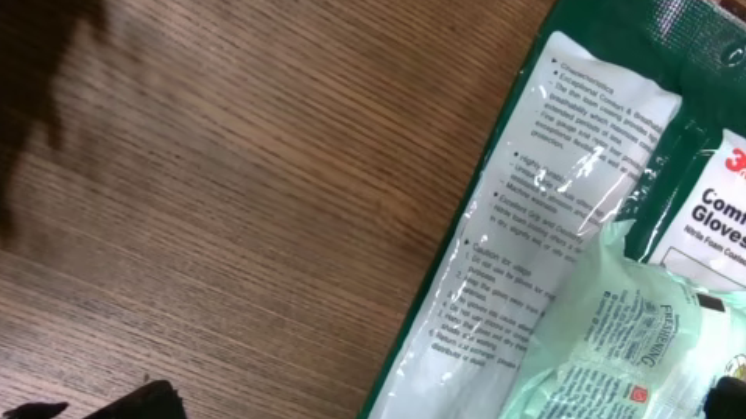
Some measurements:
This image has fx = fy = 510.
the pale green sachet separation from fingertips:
0.079 meters
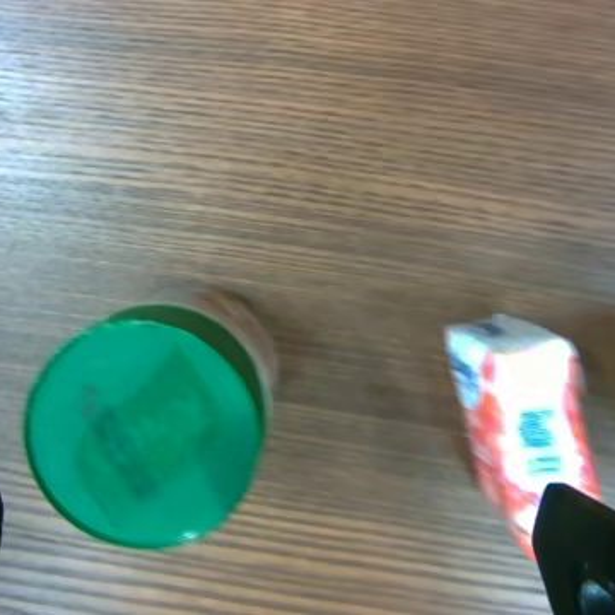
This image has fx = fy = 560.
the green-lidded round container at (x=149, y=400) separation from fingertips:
0.058 meters
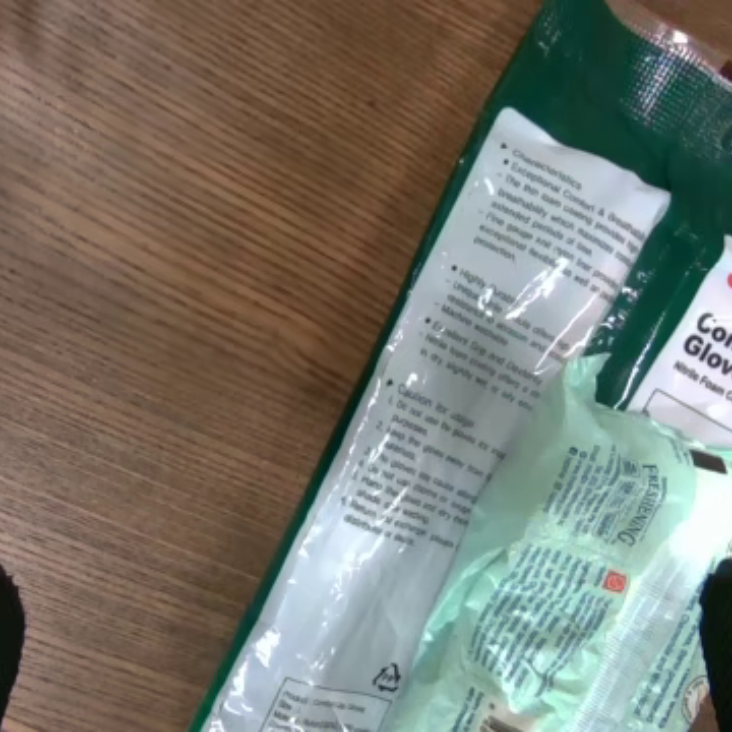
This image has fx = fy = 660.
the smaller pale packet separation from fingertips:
0.079 meters
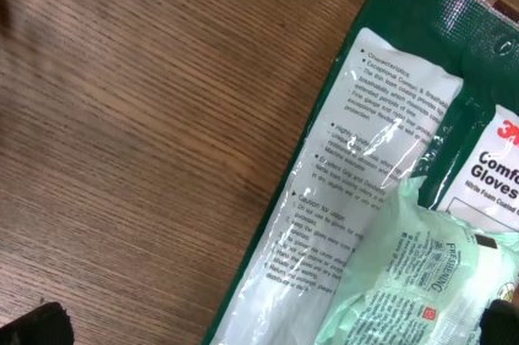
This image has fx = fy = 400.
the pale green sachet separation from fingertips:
0.079 meters
